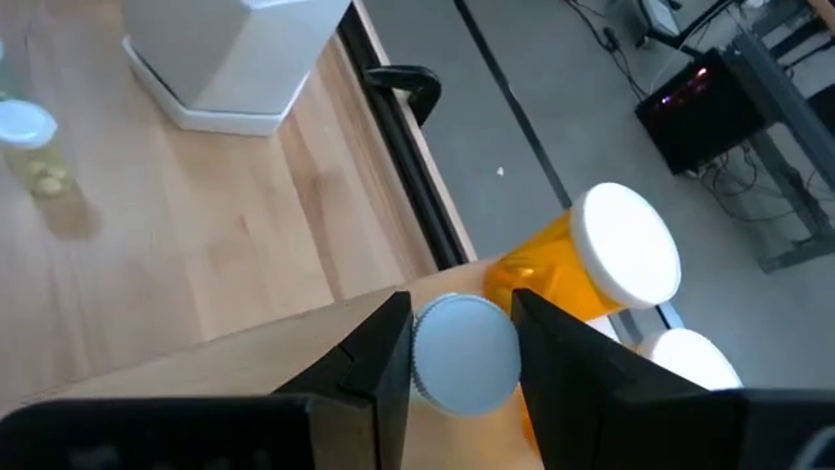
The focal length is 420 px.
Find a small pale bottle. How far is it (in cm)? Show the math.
Position in the image: (462, 350)
Opposite edges: (466, 294), (466, 417)
Size in pixels = 417 − 294 = 123 px
Actual size ≈ 2.7 cm
Depth = focal length × actual size / size in pixels = 420 × 2.7 / 123 = 9.2 cm
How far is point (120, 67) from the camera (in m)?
0.313
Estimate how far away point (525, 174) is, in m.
1.814
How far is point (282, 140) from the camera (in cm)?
35.0
